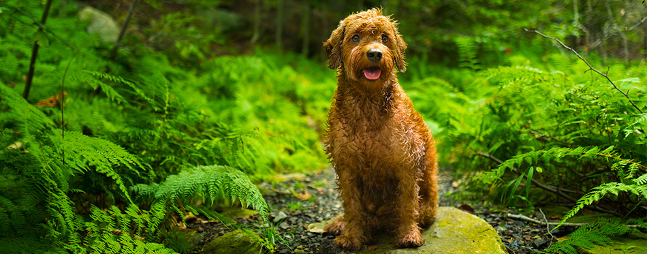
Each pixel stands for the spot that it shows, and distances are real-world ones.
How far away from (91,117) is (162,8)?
2.97m

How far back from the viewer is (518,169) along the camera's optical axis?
14.4 ft

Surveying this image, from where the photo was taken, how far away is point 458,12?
1146cm

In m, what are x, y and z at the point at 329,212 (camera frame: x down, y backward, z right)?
(1.01, -4.55, 0.08)

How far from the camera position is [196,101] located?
4.66 m

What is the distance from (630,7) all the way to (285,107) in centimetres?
572

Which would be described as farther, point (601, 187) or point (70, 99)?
point (70, 99)

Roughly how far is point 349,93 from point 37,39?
9.16ft

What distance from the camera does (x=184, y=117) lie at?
4125 mm

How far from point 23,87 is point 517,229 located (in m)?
5.84

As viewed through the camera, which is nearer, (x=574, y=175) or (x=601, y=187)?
(x=601, y=187)

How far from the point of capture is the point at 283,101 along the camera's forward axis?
28.2ft

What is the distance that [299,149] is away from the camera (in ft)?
22.0

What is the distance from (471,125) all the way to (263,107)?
4002 millimetres

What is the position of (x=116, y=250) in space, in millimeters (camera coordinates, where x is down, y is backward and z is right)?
(826, -2562, -1383)

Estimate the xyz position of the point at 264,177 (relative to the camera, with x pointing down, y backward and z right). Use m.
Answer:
(0.63, -4.83, -0.74)

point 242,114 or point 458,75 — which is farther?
point 458,75

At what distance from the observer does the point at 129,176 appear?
3.49 meters

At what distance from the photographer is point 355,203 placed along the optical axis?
10.7ft

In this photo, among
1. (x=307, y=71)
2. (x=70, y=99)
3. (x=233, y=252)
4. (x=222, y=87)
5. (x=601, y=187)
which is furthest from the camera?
(x=307, y=71)

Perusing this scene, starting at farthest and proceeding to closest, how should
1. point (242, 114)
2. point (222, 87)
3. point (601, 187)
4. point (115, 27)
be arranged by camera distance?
point (115, 27) > point (222, 87) > point (242, 114) > point (601, 187)

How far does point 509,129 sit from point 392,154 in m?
2.06

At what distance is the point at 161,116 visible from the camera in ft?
12.0
